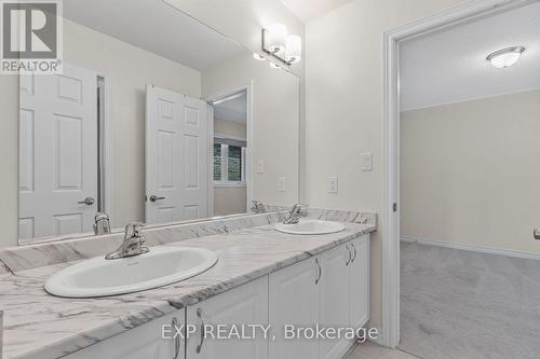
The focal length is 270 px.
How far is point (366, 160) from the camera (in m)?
1.886
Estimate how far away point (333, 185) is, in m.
2.066
